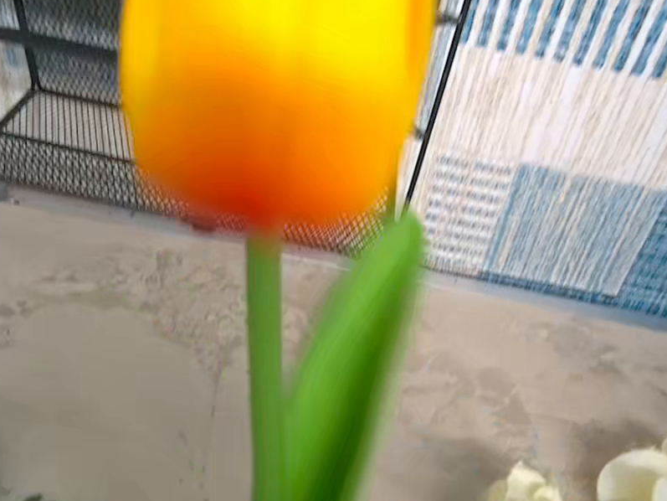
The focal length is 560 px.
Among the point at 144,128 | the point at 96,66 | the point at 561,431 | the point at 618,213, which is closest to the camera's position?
the point at 144,128

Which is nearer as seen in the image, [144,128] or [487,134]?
[144,128]

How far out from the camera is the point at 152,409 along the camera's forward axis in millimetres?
371

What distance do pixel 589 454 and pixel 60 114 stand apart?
476 millimetres

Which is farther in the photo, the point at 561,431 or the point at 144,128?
the point at 561,431

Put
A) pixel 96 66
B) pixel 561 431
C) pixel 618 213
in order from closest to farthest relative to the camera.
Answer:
pixel 561 431, pixel 96 66, pixel 618 213

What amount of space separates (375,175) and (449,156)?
41.4cm

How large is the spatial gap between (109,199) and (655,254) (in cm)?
49.6

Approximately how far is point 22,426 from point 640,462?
0.375 m

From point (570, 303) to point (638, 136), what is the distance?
14.9 centimetres

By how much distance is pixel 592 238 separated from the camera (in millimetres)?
504

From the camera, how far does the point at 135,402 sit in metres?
0.374

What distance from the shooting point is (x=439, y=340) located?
0.454 metres

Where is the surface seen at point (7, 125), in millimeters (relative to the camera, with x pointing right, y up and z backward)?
(-273, 99, -461)

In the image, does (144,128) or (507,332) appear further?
(507,332)

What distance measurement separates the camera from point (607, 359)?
46.7 centimetres

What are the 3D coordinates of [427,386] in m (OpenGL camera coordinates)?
(0.067, -0.092, -0.419)

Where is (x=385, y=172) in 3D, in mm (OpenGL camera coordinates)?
(7, 10, -76)

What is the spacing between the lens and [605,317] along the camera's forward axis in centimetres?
50.5

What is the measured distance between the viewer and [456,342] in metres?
0.457

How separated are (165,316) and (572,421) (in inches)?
12.15

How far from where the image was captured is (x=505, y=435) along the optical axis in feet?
1.307

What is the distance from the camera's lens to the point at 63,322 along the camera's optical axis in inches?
16.23
